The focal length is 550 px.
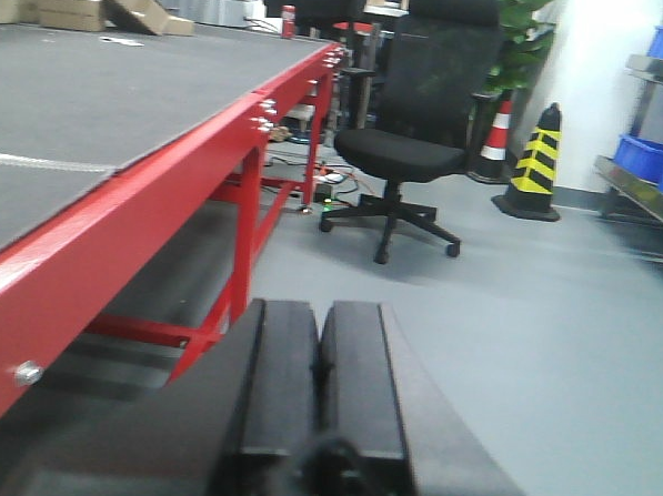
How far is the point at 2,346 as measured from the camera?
0.355 m

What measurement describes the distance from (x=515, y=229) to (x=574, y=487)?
1668 millimetres

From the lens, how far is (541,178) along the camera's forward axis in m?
2.945

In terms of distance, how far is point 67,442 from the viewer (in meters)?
0.073

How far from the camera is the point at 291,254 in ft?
7.307

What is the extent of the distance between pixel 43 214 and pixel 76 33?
148.7cm

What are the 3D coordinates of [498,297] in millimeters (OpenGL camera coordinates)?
(635, -189, -2143)

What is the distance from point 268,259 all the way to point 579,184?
197.0cm

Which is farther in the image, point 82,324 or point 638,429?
point 638,429

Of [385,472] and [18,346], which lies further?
[18,346]

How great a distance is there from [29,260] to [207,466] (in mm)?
376

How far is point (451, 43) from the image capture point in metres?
2.361

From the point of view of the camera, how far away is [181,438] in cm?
7.3

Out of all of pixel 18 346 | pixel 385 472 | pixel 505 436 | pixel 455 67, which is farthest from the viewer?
pixel 455 67

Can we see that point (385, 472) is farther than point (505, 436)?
No

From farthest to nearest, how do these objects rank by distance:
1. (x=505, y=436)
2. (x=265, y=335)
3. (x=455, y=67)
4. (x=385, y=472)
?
(x=455, y=67), (x=505, y=436), (x=265, y=335), (x=385, y=472)

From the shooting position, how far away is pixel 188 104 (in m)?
0.934

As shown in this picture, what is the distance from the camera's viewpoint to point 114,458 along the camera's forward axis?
6.7 centimetres

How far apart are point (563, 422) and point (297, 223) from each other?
138.4cm

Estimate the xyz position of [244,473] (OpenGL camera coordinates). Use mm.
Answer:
(-12, -32, -79)

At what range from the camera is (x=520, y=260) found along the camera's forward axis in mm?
2484

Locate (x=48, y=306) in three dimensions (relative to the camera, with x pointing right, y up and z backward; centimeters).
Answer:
(-20.9, -4.3, -40.2)

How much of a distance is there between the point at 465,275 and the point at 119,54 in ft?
5.055
